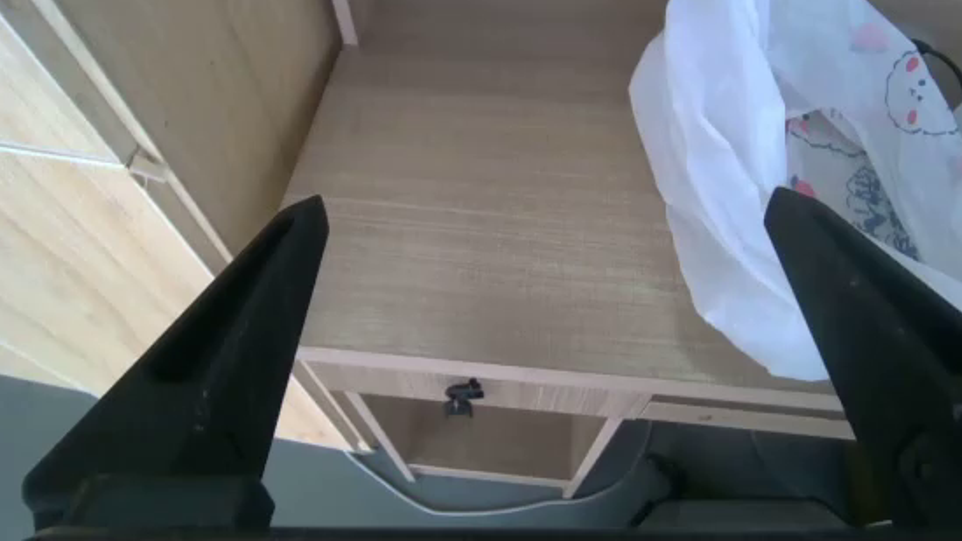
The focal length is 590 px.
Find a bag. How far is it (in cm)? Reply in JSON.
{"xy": [854, 128], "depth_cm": 50.2}
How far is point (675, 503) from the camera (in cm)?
100.8
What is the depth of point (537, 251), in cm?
45.4
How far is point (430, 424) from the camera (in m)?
0.96
